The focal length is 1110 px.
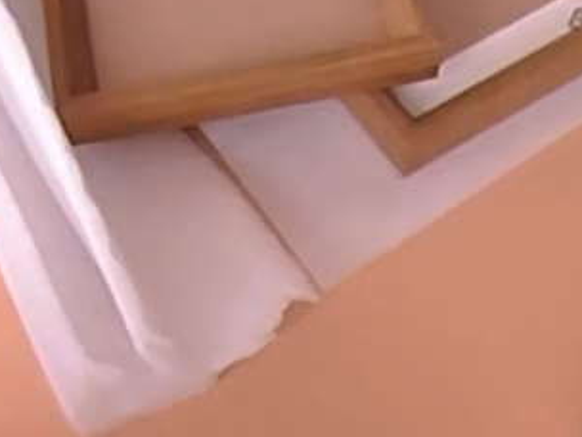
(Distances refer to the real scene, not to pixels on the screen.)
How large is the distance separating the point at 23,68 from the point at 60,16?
0.044 metres

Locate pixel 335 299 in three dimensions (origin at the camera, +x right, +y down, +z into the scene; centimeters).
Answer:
(1.7, 3.0, 41.2)

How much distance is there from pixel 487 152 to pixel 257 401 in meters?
0.134

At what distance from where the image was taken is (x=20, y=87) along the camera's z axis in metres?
0.383

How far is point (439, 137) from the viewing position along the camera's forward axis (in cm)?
43.9

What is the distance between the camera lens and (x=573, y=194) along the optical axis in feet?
1.424

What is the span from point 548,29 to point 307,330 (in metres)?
0.166

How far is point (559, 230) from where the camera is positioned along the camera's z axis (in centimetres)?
42.8

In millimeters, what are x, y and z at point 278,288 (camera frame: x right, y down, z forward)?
(-4, 24, 386)

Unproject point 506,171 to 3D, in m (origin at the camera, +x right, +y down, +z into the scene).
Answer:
(0.085, -0.019, 0.438)

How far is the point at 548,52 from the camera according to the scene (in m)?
0.458

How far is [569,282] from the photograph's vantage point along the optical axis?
41.8 cm

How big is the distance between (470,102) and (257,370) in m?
0.139

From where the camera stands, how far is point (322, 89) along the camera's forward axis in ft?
1.388

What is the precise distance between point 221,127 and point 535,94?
0.421ft

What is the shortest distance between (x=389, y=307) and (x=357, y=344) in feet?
0.062

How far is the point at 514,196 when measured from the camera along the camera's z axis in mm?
434

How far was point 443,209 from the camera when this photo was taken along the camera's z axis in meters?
0.432
